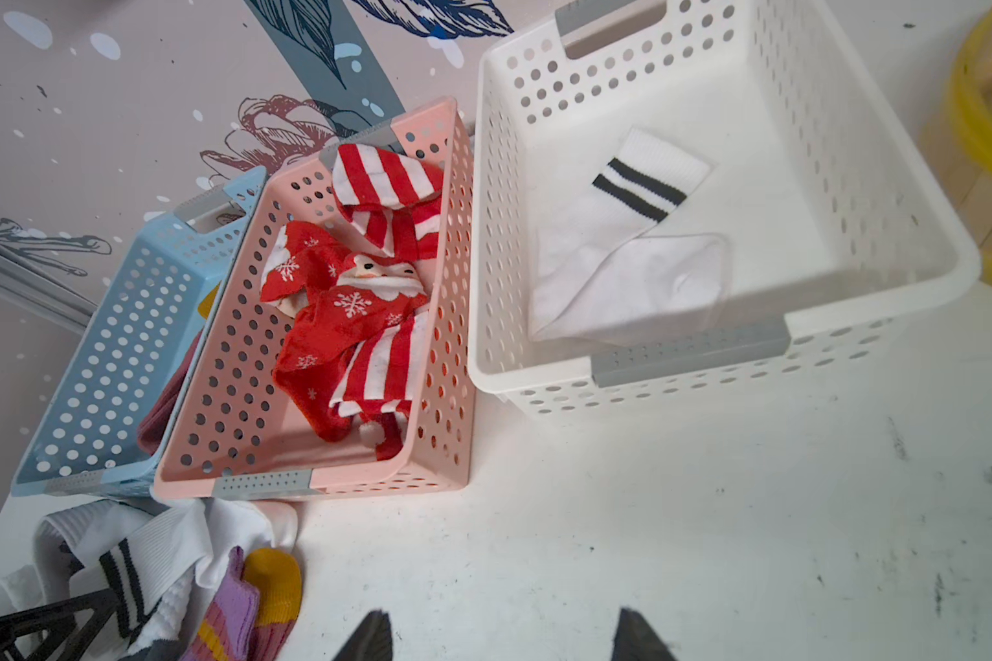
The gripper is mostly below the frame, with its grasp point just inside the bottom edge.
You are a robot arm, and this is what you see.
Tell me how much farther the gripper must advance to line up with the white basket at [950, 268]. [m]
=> 0.104 m.
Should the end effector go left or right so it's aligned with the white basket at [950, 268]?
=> Right.
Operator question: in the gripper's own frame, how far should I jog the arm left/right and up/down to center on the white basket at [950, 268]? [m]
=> Right by 0.170 m, then up by 0.051 m.
